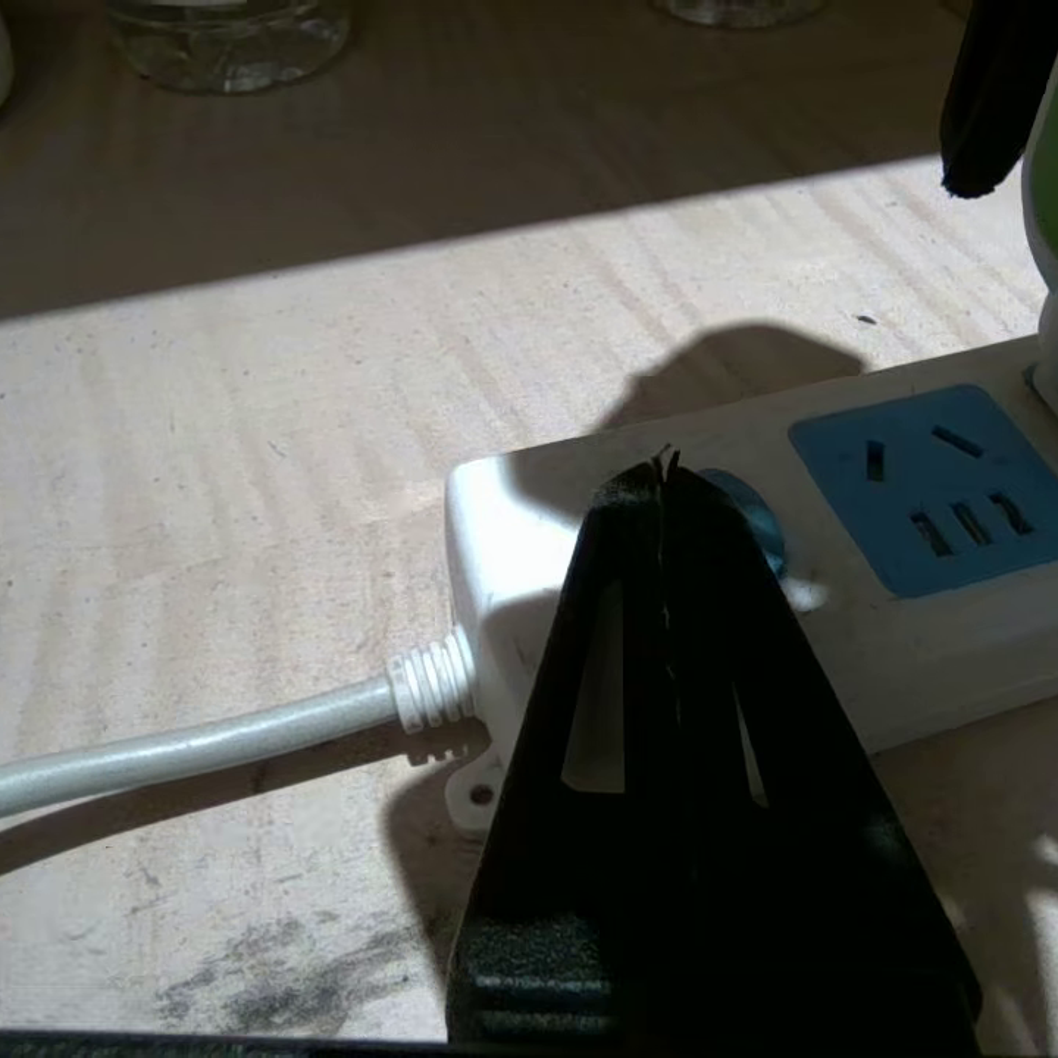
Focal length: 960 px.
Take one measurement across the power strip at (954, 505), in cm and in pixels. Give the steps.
Physical size ≈ 5.2 cm
Endpoints: (922, 362), (1000, 709)
Size in pixels = sqrt((1000 - 922)^2 + (709 - 362)^2) = 356 px
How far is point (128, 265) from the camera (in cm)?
19.5
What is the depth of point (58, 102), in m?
0.229
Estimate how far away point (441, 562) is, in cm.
15.3
